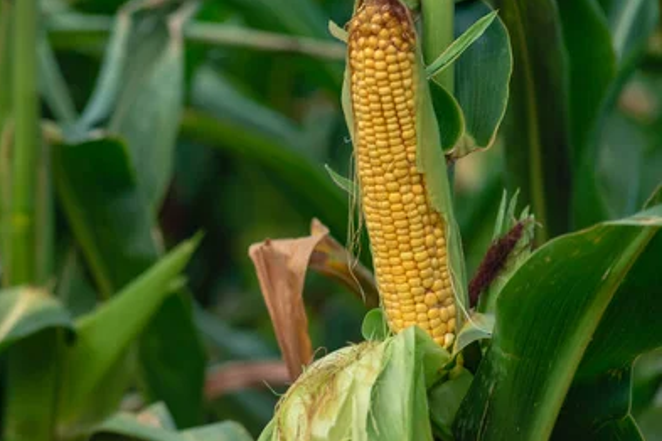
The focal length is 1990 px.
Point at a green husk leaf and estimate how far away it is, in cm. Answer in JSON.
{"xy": [460, 44], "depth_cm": 105.1}
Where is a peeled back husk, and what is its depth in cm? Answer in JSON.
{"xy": [319, 438], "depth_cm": 102.8}
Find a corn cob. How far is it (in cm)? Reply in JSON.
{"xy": [395, 167], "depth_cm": 104.6}
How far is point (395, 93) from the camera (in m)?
1.038
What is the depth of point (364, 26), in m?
1.035
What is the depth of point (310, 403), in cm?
104.3
